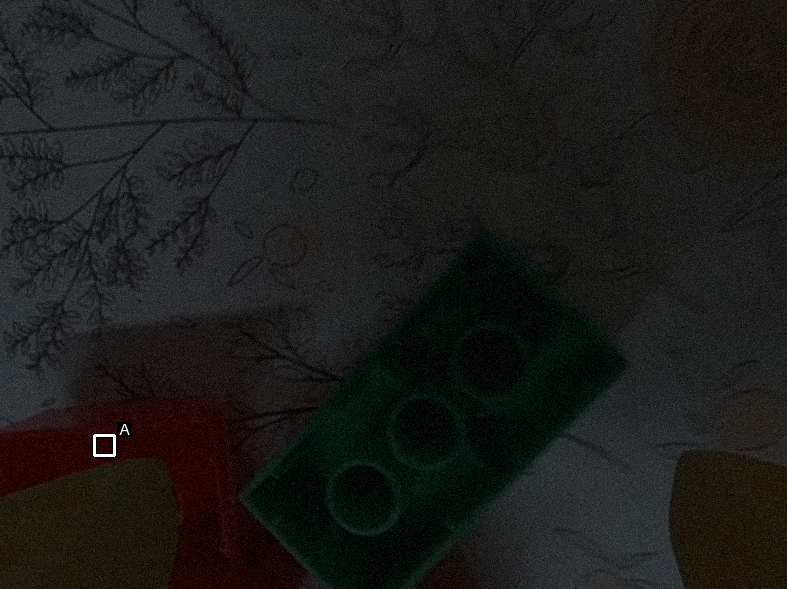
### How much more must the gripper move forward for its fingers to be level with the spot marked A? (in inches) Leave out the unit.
1.4

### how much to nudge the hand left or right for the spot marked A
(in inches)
2.2 left

